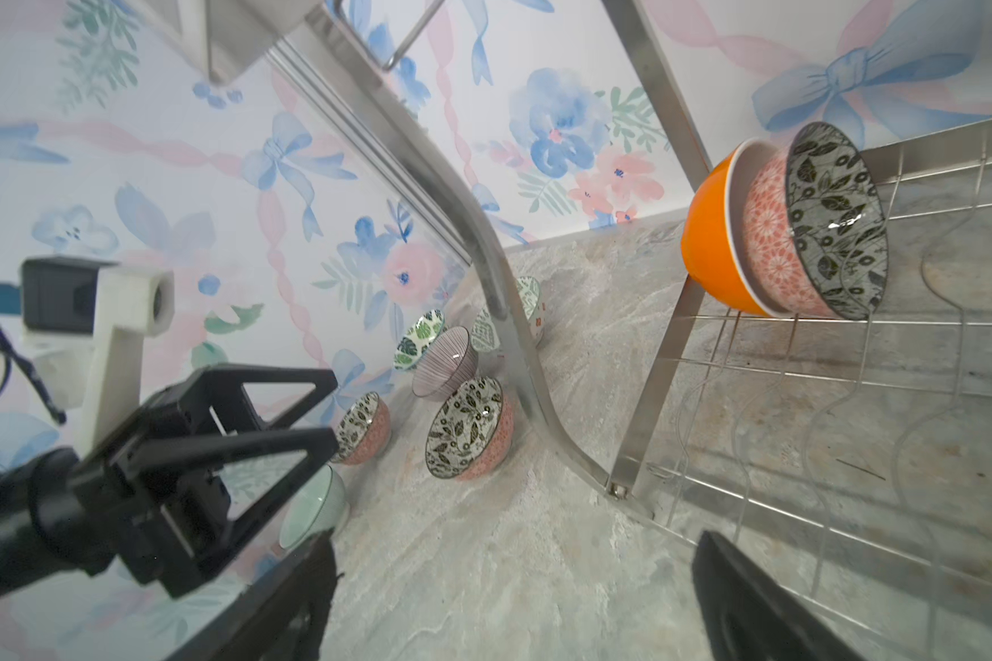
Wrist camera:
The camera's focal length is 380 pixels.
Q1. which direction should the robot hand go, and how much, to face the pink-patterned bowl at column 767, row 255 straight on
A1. Translate 15.3 cm right and 2.5 cm up.

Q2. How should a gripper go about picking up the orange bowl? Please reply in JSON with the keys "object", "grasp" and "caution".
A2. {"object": "orange bowl", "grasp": "pinch the rim gently with one finger inside and one outside, then lift it clear of the rack wires", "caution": "avoid knocking the patterned bowl right next to it, and do not squeeze hard in case it is breakable"}

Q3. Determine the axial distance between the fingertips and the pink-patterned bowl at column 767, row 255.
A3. 15.8 cm.

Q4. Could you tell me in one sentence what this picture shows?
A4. A wrist or gripper camera looks over a grey marbled surface with several patterned bowls and a metal wire rack holding more bowls, while another black gripper reaches in from the left in front of a floral backdrop.

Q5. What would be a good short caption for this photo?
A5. Colourful bowls wait beside a wire dish rack as a robot gripper reaches in.

